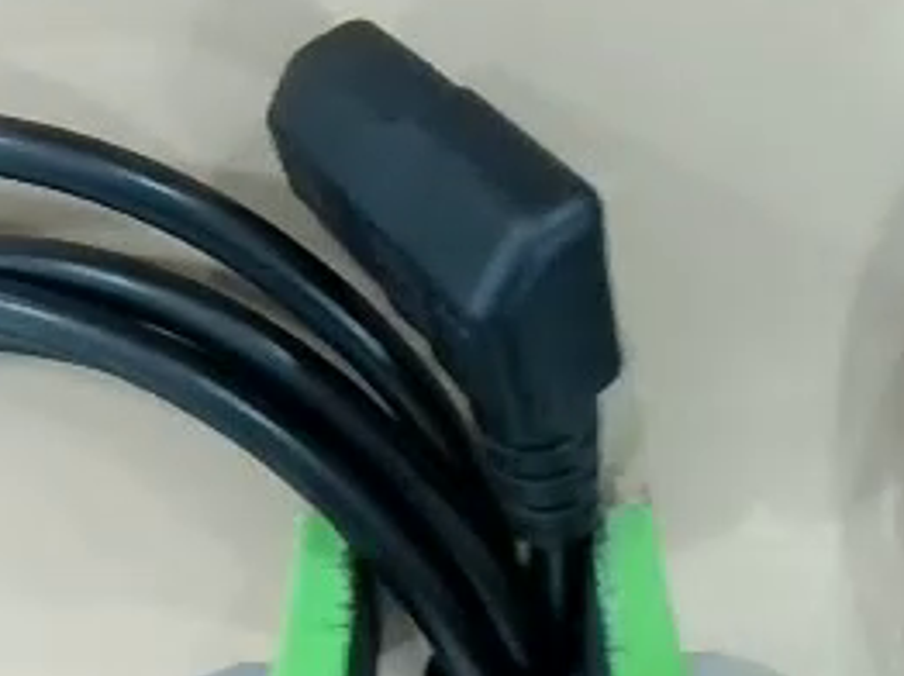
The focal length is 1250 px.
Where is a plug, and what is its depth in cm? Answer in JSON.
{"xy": [460, 212], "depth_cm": 10.9}
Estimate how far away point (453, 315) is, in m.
0.11
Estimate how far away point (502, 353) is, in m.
0.11
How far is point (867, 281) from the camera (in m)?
0.15
